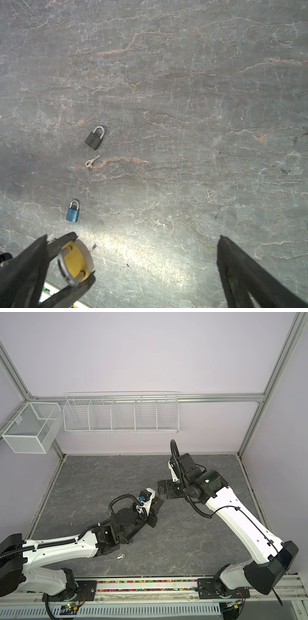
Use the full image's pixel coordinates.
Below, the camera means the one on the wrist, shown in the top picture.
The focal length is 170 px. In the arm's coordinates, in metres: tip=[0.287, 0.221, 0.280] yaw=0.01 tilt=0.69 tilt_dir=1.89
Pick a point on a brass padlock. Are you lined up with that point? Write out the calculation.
Brass padlock: at (75, 262)
Going straight down, the gripper lands at: (162, 199)
Gap right in the image ≈ -0.041 m
Gap up in the image ≈ -0.017 m
Image right, in the arm's axes = (cos(yaw), sin(yaw)) = (cos(0.01), sin(0.01)) = (1.000, 0.010)
Image up, in the arm's axes = (-sin(yaw), cos(yaw)) = (-0.010, 1.000)
Move = gap right · image right + gap up · image up = -0.041 · (1.000, 0.010) + (-0.017) · (-0.010, 1.000) = (-0.041, -0.017) m
Goal = tip + move = (0.287, 0.221) + (-0.041, -0.017) = (0.246, 0.204) m
Length of the move = √((-0.041)² + (-0.017)²) = 0.044 m
Lined up (within 0.02 m)? 0.044 ≥ 0.02, so no
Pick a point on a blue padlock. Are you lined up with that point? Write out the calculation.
Blue padlock: at (73, 212)
Going straight down, the gripper lands at: (162, 199)
Gap right in the image ≈ -0.195 m
Gap up in the image ≈ -0.028 m
Image right, in the arm's axes = (cos(yaw), sin(yaw)) = (cos(0.01), sin(0.01)) = (1.000, 0.010)
Image up, in the arm's axes = (-sin(yaw), cos(yaw)) = (-0.010, 1.000)
Move = gap right · image right + gap up · image up = -0.195 · (1.000, 0.010) + (-0.028) · (-0.010, 1.000) = (-0.195, -0.030) m
Goal = tip + move = (0.287, 0.221) + (-0.195, -0.030) = (0.092, 0.191) m
Length of the move = √((-0.195)² + (-0.030)²) = 0.197 m
Lined up (within 0.02 m)? 0.197 ≥ 0.02, so no
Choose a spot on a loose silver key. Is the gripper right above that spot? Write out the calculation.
Loose silver key: at (91, 162)
Going straight down, the gripper lands at: (162, 199)
Gap right in the image ≈ -0.157 m
Gap up in the image ≈ 0.076 m
Image right, in the arm's axes = (cos(yaw), sin(yaw)) = (cos(0.01), sin(0.01)) = (1.000, 0.010)
Image up, in the arm's axes = (-sin(yaw), cos(yaw)) = (-0.010, 1.000)
Move = gap right · image right + gap up · image up = -0.157 · (1.000, 0.010) + 0.076 · (-0.010, 1.000) = (-0.158, 0.074) m
Goal = tip + move = (0.287, 0.221) + (-0.158, 0.074) = (0.129, 0.295) m
Length of the move = √((-0.158)² + 0.074²) = 0.174 m
Lined up (within 0.02 m)? 0.174 ≥ 0.02, so no
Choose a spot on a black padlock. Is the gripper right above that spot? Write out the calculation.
Black padlock: at (95, 137)
Going straight down, the gripper lands at: (162, 199)
Gap right in the image ≈ -0.146 m
Gap up in the image ≈ 0.126 m
Image right, in the arm's axes = (cos(yaw), sin(yaw)) = (cos(0.01), sin(0.01)) = (1.000, 0.010)
Image up, in the arm's axes = (-sin(yaw), cos(yaw)) = (-0.010, 1.000)
Move = gap right · image right + gap up · image up = -0.146 · (1.000, 0.010) + 0.126 · (-0.010, 1.000) = (-0.147, 0.125) m
Goal = tip + move = (0.287, 0.221) + (-0.147, 0.125) = (0.140, 0.346) m
Length of the move = √((-0.147)² + 0.125²) = 0.193 m
Lined up (within 0.02 m)? 0.193 ≥ 0.02, so no
